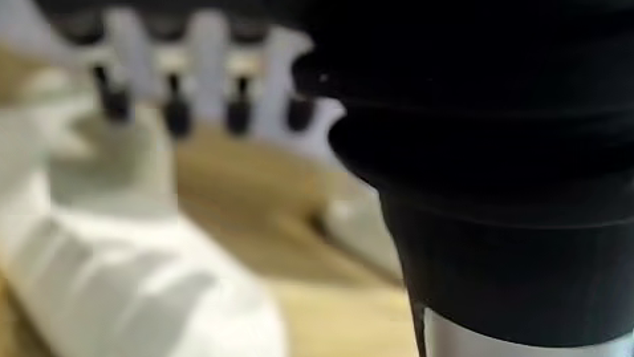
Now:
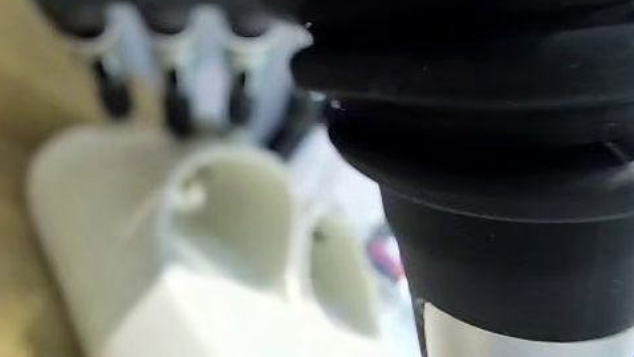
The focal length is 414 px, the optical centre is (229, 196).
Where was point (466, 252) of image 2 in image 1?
on the gripper
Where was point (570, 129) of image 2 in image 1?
on the gripper
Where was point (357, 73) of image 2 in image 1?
on the gripper
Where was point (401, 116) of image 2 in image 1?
on the gripper
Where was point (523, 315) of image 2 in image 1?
on the gripper
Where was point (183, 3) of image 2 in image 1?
on the gripper
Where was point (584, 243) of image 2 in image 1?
on the gripper
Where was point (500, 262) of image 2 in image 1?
on the gripper
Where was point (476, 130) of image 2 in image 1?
on the gripper
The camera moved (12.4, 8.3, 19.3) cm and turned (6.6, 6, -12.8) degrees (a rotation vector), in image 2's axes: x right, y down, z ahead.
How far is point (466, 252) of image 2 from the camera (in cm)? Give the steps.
Match in image 1: it moves with the camera, so can't triangulate
Depth ≈ 7.7 cm
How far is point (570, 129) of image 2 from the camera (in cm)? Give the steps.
Match in image 1: it moves with the camera, so can't triangulate
Depth ≈ 5.7 cm
